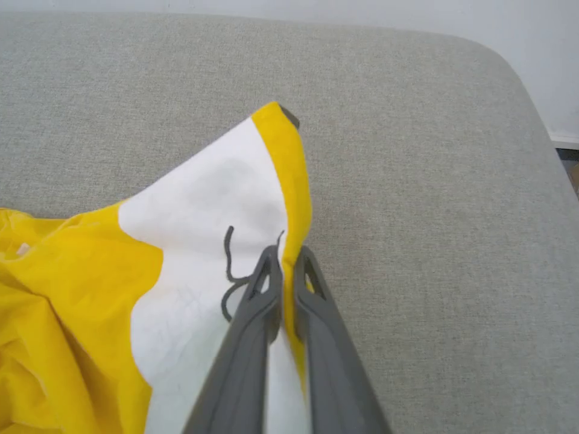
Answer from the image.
### At what distance from the camera does the spot at pixel (404, 346) appear?
A: 0.109 meters
B: 0.185 meters
C: 0.312 meters
D: 0.527 meters
B: 0.185 meters

### At what distance from the camera does the spot at pixel (17, 225) appear?
A: 0.173 meters
B: 0.970 meters
C: 0.307 meters
D: 0.546 meters
A: 0.173 meters

### At what distance from the camera does the spot at pixel (326, 113) appear?
A: 0.150 meters
B: 0.255 meters
B: 0.255 meters

### At what distance from the camera does the spot at pixel (379, 16) appear?
A: 0.264 meters
B: 1.255 meters
C: 0.747 meters
D: 0.444 meters
D: 0.444 meters

### At what distance from the camera does the spot at pixel (468, 371) appear?
A: 0.368 meters
B: 0.184 meters
B: 0.184 meters

### At what distance from the camera does the spot at pixel (277, 47) appear?
A: 0.137 meters
B: 0.293 meters
B: 0.293 meters

### the depth at the spot at pixel (535, 75)?
A: 0.289 meters
B: 0.088 meters
C: 0.524 meters
D: 0.159 meters
C: 0.524 meters

